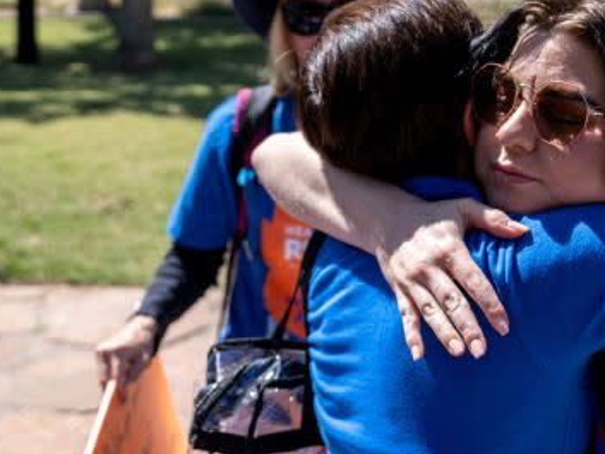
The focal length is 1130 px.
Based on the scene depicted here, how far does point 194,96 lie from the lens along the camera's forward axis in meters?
13.8

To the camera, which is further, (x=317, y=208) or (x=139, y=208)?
(x=139, y=208)

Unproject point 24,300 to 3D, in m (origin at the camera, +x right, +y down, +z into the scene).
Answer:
(-1.55, 0.41, 6.31)

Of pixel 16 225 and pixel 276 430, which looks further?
pixel 16 225

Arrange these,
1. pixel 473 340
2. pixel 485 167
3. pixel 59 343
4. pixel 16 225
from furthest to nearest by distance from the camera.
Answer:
1. pixel 16 225
2. pixel 59 343
3. pixel 485 167
4. pixel 473 340

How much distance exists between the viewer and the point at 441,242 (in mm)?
1529

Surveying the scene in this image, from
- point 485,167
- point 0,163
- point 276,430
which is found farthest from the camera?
point 0,163

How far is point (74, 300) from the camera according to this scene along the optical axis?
6.32 metres

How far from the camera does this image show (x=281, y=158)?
204 centimetres

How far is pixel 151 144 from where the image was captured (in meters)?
10.7

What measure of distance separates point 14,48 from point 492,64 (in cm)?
1759

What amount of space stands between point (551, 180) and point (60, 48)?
57.6 feet

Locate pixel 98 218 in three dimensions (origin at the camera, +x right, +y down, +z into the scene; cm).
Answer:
(-143, -6, 800)

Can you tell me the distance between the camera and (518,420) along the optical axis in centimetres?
149

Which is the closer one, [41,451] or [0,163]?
[41,451]

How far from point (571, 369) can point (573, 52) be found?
1.48 ft

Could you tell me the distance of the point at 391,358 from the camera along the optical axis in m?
1.57

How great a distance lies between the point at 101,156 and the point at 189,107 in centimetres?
301

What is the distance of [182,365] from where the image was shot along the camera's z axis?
5.33 m

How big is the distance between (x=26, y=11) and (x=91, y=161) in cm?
718

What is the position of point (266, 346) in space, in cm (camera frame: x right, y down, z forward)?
(-7, 23, 219)

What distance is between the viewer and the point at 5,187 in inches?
351

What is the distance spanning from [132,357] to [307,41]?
966 millimetres
